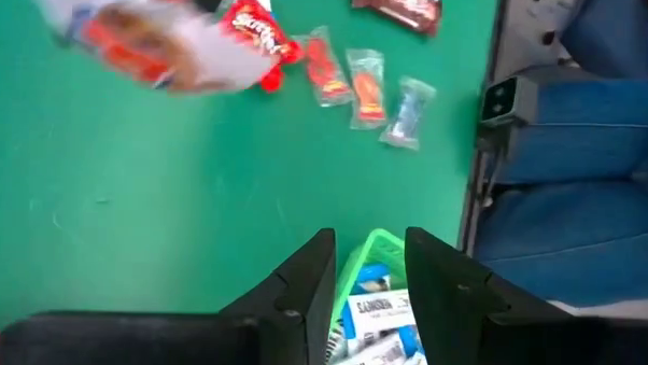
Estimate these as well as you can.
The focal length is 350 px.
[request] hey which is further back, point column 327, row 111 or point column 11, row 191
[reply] point column 327, row 111
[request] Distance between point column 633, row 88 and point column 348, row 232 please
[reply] about 25.4 inches
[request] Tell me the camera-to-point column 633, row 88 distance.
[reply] about 24.2 inches
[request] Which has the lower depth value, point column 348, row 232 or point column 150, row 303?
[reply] point column 150, row 303
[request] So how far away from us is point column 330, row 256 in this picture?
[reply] about 3.3 inches
